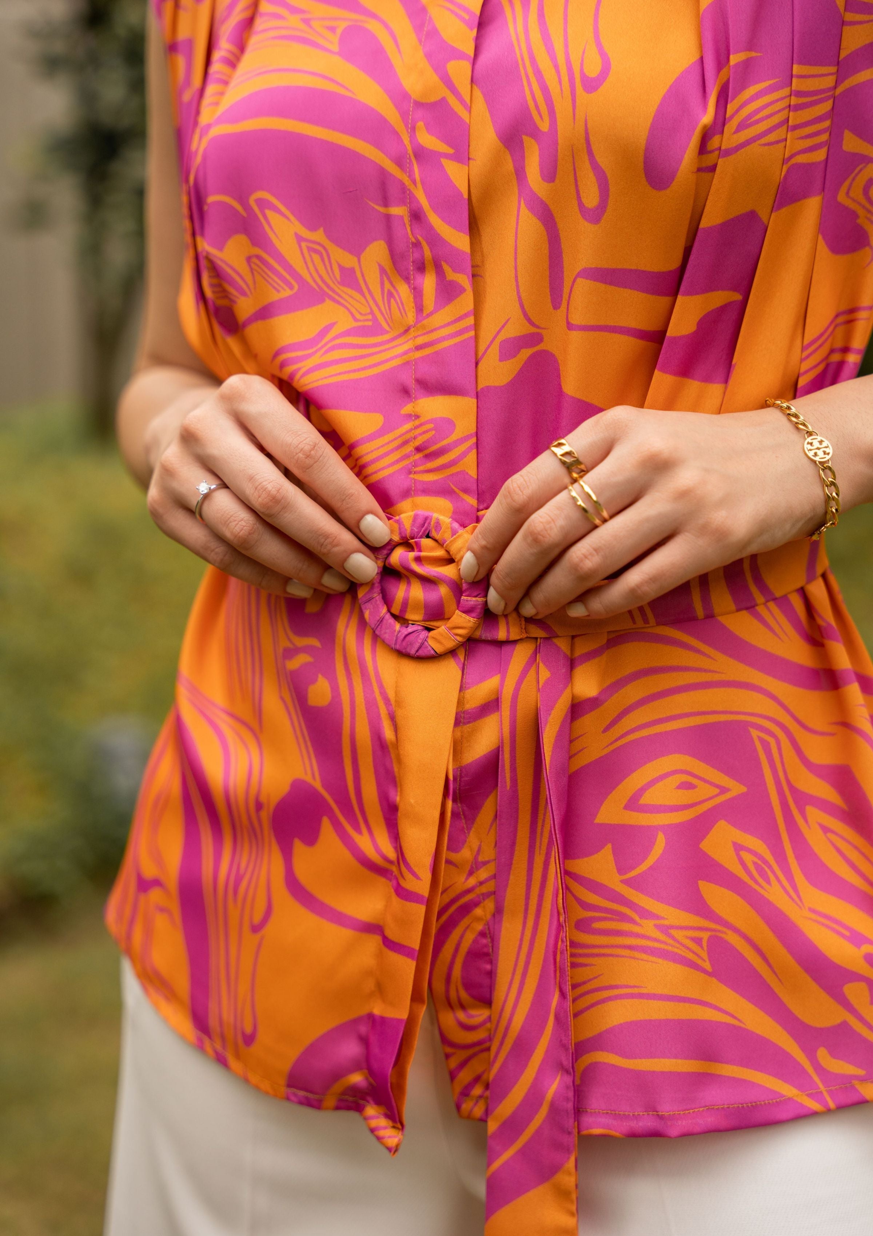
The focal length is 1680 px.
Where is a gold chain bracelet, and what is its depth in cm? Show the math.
Pixel: (819, 460)
Edges: (792, 403), (837, 523)
Span in pixels = sqrt((837 - 792)^2 + (523 - 403)^2) = 128 px
Actual span ≈ 5.8 cm
Depth = focal length * actual span / span in pixels = 1680 * 5.8 / 128 = 76.1 cm
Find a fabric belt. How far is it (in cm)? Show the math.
Pixel: (459, 607)
Edges: (359, 596), (826, 566)
Span in pixels = sqrt((826 - 359)^2 + (596 - 566)^2) = 468 px
Actual span ≈ 21.7 cm
Depth = focal length * actual span / span in pixels = 1680 * 21.7 / 468 = 77.9 cm
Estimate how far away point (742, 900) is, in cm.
76.4
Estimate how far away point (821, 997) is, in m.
0.76
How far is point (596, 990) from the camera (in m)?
0.77
